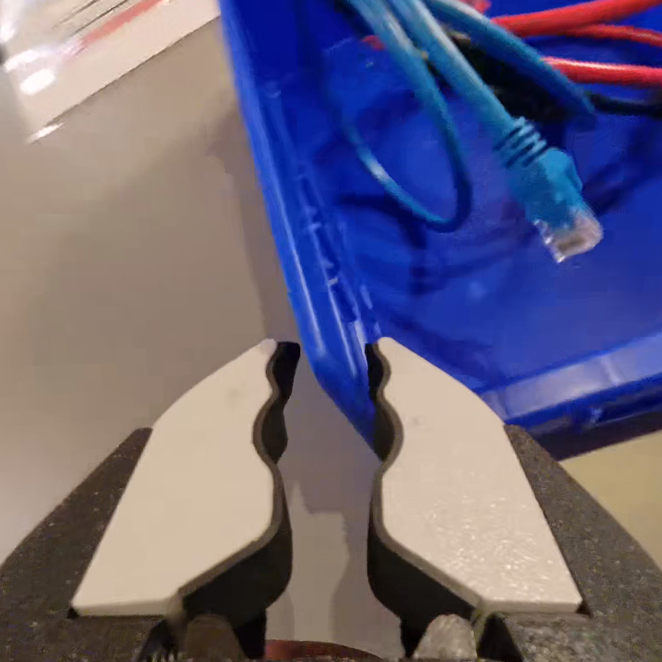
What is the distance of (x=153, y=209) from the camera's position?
301mm

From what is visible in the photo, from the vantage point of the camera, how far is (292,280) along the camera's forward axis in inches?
5.24

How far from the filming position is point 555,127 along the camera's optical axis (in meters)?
0.244

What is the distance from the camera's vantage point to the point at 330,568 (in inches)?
6.93

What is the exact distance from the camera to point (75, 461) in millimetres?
229

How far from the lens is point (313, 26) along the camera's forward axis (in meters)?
0.302

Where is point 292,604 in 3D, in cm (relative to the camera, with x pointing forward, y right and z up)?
(17.3, -1.6, -11.0)

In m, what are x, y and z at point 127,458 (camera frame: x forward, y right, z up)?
(0.084, -0.038, -0.025)

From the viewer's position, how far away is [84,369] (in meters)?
0.256

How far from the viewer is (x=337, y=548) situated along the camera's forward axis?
7.05 inches

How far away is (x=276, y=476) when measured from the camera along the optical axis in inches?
3.14

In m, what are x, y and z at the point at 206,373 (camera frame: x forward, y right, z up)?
(0.234, -0.064, -0.025)
